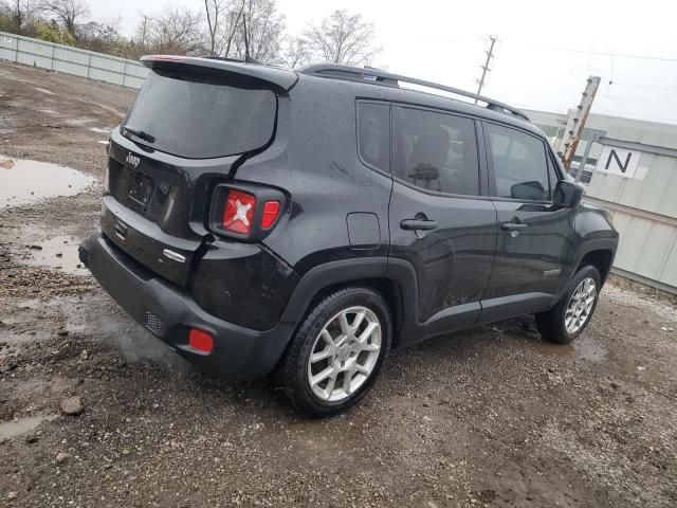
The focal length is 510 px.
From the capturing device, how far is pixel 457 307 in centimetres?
345

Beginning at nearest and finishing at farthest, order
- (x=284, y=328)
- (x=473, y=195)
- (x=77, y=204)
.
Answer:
(x=284, y=328) → (x=473, y=195) → (x=77, y=204)

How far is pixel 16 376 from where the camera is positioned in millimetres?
2787

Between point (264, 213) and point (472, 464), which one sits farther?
point (472, 464)

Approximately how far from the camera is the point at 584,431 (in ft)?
11.3

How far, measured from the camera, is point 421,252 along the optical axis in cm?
297

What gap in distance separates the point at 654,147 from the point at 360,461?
8.11 m

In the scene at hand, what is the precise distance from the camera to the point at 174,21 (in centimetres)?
4938

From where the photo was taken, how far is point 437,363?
394 cm

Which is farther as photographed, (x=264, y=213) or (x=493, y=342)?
(x=493, y=342)

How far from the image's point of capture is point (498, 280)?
12.2 feet

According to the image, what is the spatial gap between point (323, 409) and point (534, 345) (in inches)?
107

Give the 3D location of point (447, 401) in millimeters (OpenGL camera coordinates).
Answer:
(729, -983, -3420)

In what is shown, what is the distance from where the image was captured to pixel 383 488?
250 centimetres

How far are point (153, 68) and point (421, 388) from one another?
2641 millimetres

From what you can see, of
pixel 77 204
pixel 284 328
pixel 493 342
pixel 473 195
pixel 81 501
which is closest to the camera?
pixel 81 501

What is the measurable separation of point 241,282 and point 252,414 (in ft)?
2.95

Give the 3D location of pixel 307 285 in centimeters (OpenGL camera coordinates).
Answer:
(-15, -15, -248)

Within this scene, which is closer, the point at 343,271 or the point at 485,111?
the point at 343,271

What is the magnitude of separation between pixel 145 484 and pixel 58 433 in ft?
1.78

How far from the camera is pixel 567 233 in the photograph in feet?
13.9

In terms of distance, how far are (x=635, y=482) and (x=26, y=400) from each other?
3.40 m

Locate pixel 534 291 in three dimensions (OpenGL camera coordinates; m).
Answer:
(1.59, -0.30, -4.15)
